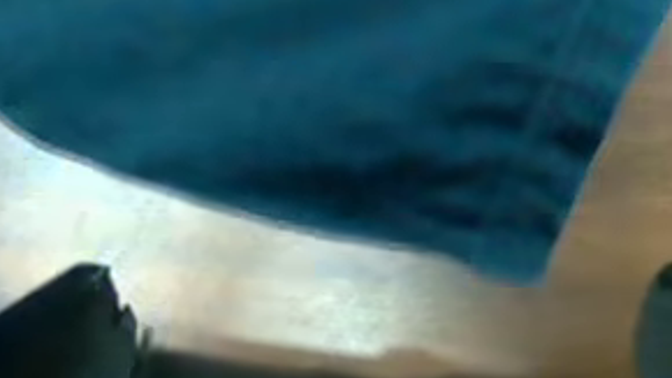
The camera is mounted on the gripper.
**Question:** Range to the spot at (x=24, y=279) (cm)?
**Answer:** 26.5cm

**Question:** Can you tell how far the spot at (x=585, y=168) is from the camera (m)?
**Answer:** 0.142m

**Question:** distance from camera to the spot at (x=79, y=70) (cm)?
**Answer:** 17.9cm

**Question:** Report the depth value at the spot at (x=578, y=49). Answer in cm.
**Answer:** 12.7cm

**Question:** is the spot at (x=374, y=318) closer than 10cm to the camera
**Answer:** No

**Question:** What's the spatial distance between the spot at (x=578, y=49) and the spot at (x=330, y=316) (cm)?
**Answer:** 11.3cm

